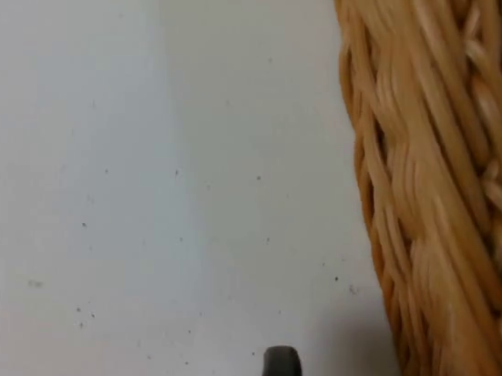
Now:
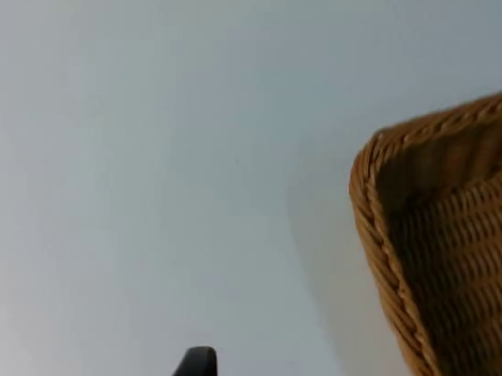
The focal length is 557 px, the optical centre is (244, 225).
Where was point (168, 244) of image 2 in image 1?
out of view
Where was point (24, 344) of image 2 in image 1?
out of view
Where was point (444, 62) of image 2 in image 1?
out of view
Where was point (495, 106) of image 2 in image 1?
out of view
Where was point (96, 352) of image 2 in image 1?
out of view
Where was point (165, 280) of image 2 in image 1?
out of view
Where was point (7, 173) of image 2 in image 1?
out of view
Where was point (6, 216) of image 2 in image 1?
out of view
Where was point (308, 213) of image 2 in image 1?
out of view
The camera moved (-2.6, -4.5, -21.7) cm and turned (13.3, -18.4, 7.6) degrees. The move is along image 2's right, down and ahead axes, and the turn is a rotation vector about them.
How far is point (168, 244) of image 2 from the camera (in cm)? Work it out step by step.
Same point in image 1: out of view, so can't triangulate
Depth by eye ≈ 37.1 cm
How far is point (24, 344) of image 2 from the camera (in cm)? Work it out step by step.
Same point in image 1: out of view, so can't triangulate
Depth by eye ≈ 35.8 cm
